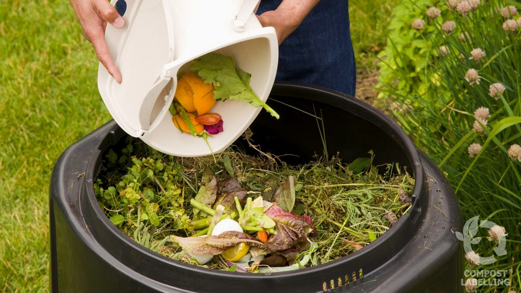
The distance between the lens and the green leaf at (228,80) is 1.32 m.
The distance between the lens and the wilted leaf at (214,242) is 1.25 m.
The distance between the lens and the eggshell at (226,227) is 1.29 m.
The Euclidean distance from the green leaf at (228,80) to the eggshell at (226,227) measures 0.22 m.
